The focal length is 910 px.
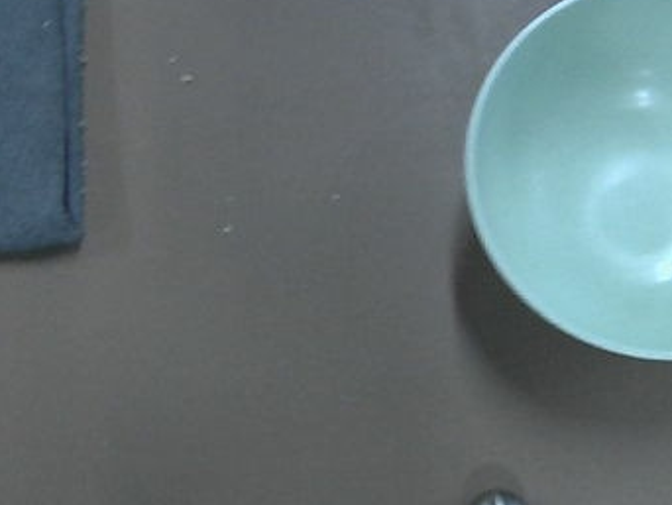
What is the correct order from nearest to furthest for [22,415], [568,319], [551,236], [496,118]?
[568,319] < [496,118] < [551,236] < [22,415]

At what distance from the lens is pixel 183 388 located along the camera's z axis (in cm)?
37.2

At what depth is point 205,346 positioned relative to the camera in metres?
0.37

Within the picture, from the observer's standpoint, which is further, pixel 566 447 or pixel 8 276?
pixel 8 276

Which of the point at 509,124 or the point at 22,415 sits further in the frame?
the point at 22,415

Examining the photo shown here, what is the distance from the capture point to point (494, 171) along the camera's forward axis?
0.33 meters

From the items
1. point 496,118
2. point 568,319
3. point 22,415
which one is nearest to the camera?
point 568,319

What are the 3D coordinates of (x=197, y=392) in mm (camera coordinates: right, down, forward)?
(-56, 57, 371)

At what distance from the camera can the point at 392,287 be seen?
14.43 inches

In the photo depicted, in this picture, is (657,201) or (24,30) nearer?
(657,201)

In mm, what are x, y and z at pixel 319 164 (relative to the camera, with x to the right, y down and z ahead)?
(-7, -36, 380)

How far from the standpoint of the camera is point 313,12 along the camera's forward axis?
0.39 metres

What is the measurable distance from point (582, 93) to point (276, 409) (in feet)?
0.57

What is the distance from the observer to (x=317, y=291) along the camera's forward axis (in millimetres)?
371

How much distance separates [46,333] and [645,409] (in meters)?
0.24

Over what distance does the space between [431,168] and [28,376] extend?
0.19 metres

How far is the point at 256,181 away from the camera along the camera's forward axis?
0.38 m

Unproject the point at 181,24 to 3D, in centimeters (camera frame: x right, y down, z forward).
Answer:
(-6.5, -9.6, 40.0)

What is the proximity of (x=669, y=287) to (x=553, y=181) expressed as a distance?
0.06 m

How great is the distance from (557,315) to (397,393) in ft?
0.27

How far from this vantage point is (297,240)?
0.38m

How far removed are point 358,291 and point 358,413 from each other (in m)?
0.05

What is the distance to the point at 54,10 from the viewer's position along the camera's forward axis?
1.305 feet
